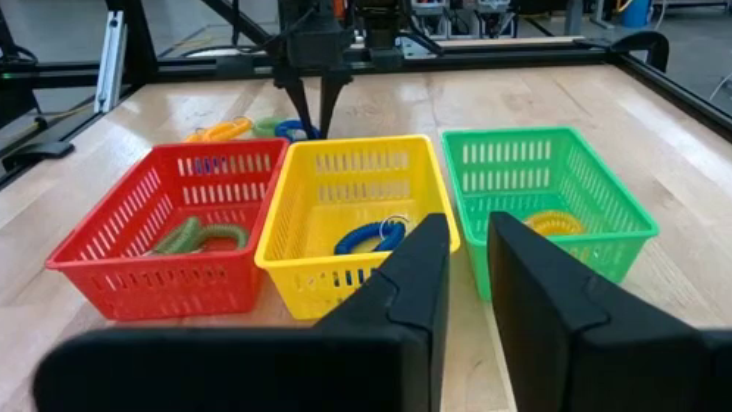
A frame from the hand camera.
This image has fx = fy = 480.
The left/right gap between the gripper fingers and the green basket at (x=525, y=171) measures 7.6 centimetres to the right.
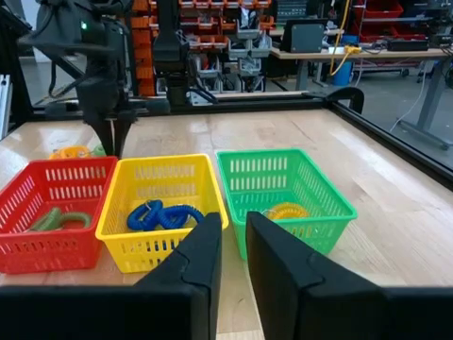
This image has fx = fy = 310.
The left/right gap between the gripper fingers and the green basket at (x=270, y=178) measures 7.6 centimetres to the right.
